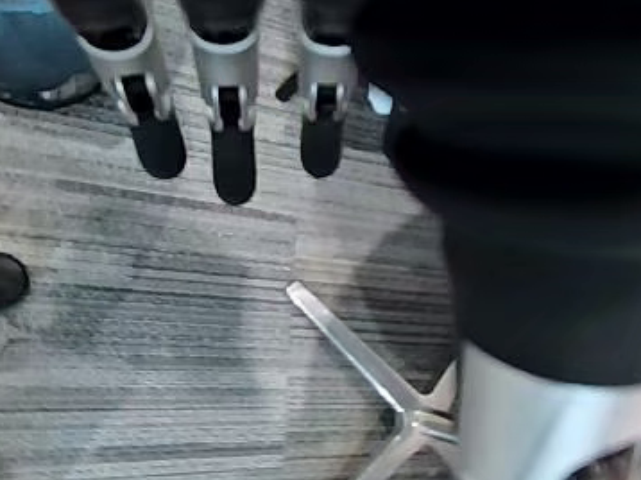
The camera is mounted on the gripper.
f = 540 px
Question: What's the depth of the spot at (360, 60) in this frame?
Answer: I'd estimate 6.4 cm.

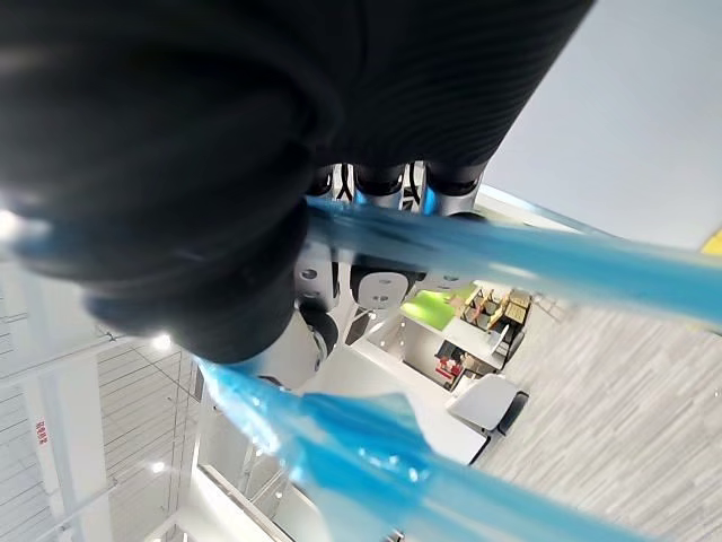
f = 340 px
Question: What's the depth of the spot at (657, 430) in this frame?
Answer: I'd estimate 132.9 cm.

